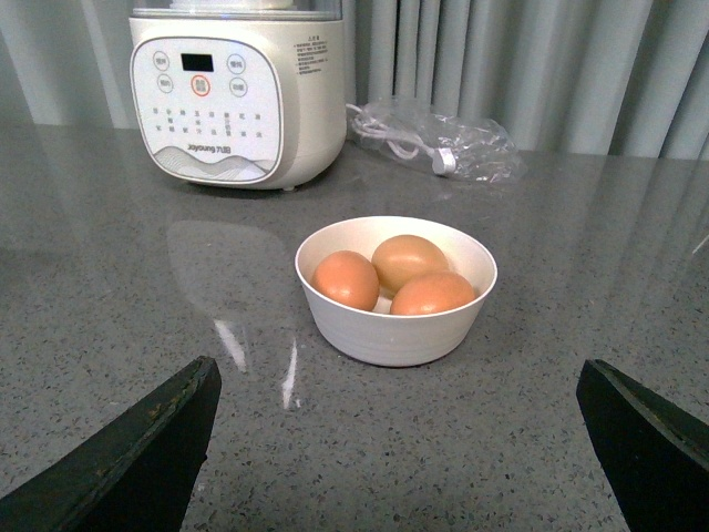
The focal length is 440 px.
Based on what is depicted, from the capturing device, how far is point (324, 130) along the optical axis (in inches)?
17.88

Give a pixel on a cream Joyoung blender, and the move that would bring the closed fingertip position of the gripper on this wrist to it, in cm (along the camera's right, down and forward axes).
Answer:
[235, 93], offset (-11.5, -18.2, 29.2)

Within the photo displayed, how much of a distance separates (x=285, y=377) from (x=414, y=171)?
37.4cm

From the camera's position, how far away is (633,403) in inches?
3.23

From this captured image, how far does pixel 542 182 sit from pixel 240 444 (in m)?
0.47

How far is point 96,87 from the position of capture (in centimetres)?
70.3

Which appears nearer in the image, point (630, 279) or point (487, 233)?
point (630, 279)

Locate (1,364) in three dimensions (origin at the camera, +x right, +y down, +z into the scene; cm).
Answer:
(-20.0, 5.2, 24.7)

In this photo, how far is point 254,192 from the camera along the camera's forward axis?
0.48m

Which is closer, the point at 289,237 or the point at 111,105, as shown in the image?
the point at 289,237

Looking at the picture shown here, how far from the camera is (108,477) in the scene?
2.50 inches

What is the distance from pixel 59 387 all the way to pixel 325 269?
0.514 feet

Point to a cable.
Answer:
(443, 163)

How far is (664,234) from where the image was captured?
0.41 m

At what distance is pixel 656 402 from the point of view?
8.2 centimetres

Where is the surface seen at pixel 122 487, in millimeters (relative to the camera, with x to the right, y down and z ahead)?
(-35, 33, 66)

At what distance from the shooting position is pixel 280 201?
1.508 feet

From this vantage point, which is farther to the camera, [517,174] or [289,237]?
[517,174]

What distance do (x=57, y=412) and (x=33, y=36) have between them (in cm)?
71.0

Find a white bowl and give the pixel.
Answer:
(396, 290)
